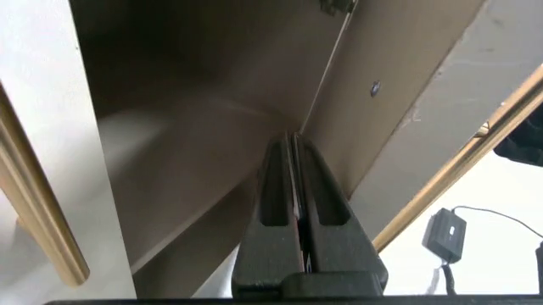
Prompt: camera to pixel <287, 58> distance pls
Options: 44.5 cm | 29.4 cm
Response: 44.5 cm

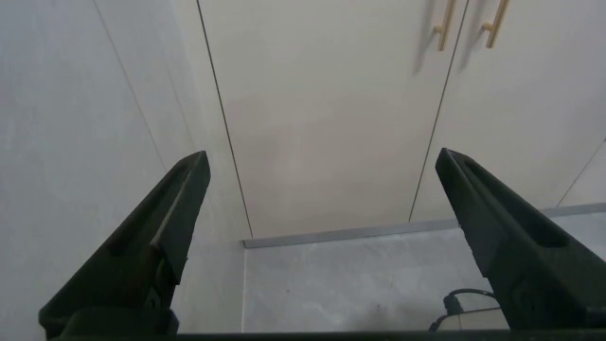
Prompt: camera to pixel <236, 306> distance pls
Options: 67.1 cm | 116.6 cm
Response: 67.1 cm

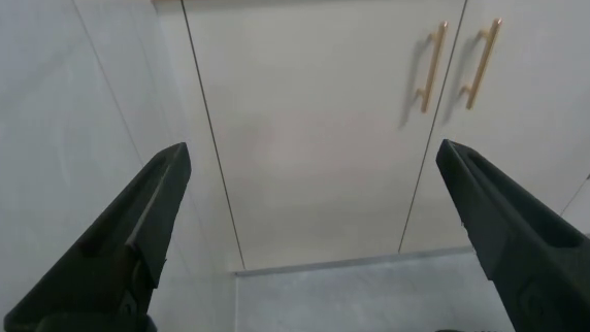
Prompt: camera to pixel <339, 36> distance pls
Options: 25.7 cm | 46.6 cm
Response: 46.6 cm

